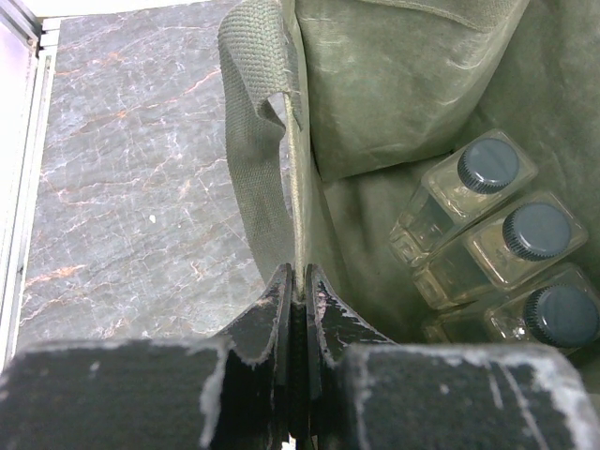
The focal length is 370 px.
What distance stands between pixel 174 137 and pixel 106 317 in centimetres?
22.6

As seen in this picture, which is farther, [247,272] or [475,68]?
[247,272]

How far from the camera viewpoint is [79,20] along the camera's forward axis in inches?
20.70

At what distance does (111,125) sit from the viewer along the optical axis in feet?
1.540

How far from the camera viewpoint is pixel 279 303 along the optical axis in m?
0.102

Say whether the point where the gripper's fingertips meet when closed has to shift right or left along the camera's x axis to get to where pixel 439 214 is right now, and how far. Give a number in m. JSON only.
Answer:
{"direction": "right", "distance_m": 0.096}

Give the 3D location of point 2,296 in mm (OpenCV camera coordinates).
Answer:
(-347, 83, 413)

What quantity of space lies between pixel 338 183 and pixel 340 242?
65 mm

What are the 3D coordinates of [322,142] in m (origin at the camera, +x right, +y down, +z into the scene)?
(0.013, -0.068, 0.304)

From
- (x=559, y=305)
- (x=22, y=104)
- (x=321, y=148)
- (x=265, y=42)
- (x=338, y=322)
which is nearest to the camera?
(x=338, y=322)

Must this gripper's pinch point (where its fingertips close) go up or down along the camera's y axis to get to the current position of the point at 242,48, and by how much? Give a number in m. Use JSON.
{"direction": "up", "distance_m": 0.085}

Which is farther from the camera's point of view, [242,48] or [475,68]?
[475,68]

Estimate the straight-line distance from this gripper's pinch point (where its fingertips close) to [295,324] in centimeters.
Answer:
4.3

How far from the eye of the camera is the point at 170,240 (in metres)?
0.418

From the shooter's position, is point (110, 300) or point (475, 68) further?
point (110, 300)

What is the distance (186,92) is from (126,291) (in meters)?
0.262

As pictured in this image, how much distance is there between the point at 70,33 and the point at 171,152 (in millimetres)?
261

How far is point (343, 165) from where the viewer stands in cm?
34.8

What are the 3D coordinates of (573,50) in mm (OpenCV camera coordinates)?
(157, -102, 212)

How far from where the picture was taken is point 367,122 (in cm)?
28.0

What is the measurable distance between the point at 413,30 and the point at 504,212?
0.128 meters

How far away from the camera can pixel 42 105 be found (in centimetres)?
48.8

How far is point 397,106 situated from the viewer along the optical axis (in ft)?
0.867

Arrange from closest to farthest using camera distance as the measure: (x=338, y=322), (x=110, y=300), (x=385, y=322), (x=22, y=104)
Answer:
(x=338, y=322)
(x=385, y=322)
(x=110, y=300)
(x=22, y=104)

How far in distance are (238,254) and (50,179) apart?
0.263 meters

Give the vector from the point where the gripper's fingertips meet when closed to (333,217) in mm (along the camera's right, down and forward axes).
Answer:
(32, -27, 253)

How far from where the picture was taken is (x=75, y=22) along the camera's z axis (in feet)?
1.720
